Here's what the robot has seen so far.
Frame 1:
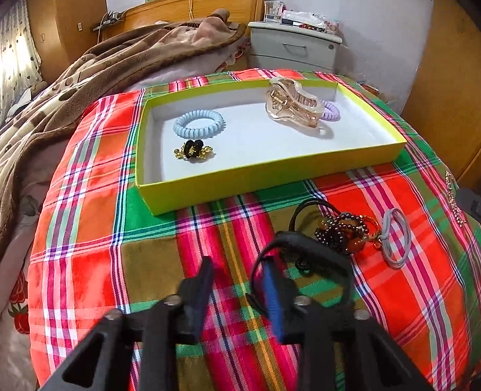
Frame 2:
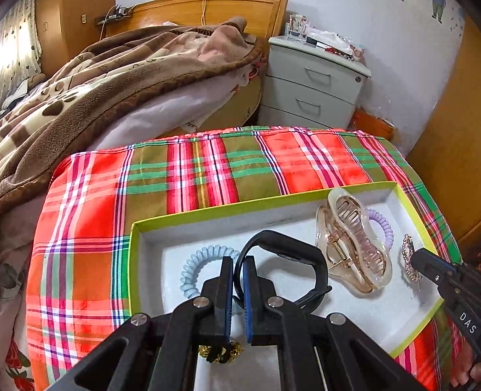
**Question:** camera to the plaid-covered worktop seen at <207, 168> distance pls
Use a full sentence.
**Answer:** The depth of the plaid-covered worktop seen at <207, 168> is 207 mm.

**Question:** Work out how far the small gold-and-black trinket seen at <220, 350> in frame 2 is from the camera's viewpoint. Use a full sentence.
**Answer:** The estimated depth of the small gold-and-black trinket seen at <220, 350> in frame 2 from the camera is 96 mm.

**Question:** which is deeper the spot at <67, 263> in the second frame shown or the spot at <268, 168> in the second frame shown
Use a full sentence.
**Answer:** Of the spot at <67, 263> in the second frame shown and the spot at <268, 168> in the second frame shown, the camera is farther from the spot at <268, 168> in the second frame shown.

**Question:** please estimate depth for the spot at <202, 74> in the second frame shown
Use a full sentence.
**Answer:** From where the picture was taken, the spot at <202, 74> in the second frame shown is about 416 mm away.

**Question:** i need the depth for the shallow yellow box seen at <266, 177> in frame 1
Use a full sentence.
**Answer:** From where the picture was taken, the shallow yellow box seen at <266, 177> in frame 1 is about 147 mm away.

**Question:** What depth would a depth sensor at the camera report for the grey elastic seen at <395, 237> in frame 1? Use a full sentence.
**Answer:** The distance from the camera to the grey elastic seen at <395, 237> in frame 1 is 137 mm.

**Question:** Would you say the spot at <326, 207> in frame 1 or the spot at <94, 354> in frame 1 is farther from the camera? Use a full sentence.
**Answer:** Checking the spot at <326, 207> in frame 1 against the spot at <94, 354> in frame 1, the farther from the camera turns out to be the spot at <326, 207> in frame 1.

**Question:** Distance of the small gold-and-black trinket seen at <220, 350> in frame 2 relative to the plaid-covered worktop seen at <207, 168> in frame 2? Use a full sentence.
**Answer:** A straight line from the plaid-covered worktop seen at <207, 168> in frame 2 to the small gold-and-black trinket seen at <220, 350> in frame 2 would be 167 mm long.

